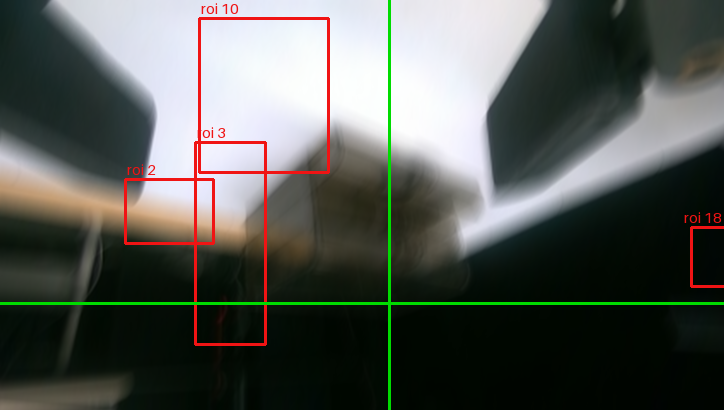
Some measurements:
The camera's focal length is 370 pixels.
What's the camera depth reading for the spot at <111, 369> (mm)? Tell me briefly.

It's about 916 mm away.

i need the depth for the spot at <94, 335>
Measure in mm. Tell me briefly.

It's 1458 mm away.

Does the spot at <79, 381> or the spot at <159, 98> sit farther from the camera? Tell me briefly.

Farther: the spot at <79, 381>

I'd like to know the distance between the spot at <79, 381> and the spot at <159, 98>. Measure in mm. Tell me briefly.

Straight line: 912 mm.

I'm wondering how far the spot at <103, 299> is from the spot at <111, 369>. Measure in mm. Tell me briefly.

roughly 747 mm

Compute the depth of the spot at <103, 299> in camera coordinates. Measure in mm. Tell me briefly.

1516 mm or so.

